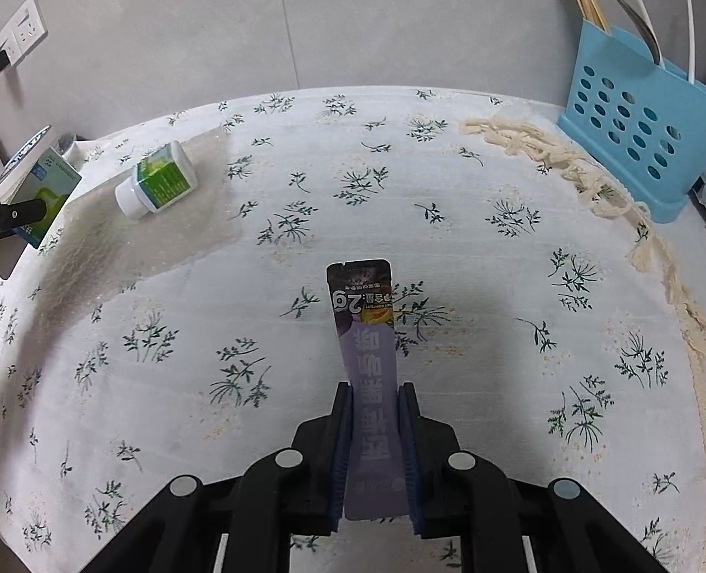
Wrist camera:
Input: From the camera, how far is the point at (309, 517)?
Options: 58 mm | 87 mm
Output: 58 mm
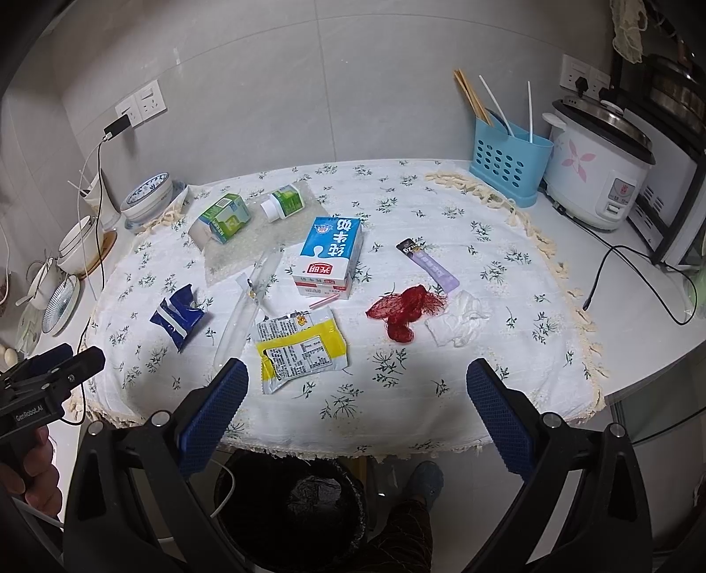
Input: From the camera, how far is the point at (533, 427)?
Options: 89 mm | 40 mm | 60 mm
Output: 60 mm
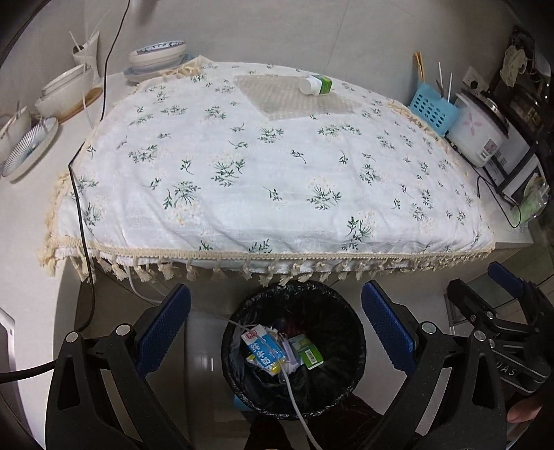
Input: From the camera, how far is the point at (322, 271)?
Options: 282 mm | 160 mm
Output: 282 mm
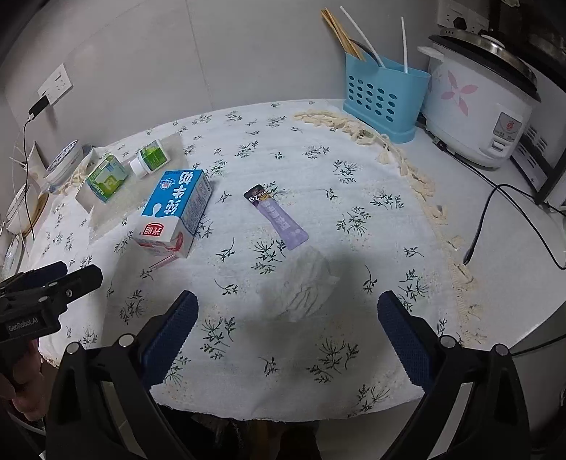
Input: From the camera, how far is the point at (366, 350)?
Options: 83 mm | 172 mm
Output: 172 mm
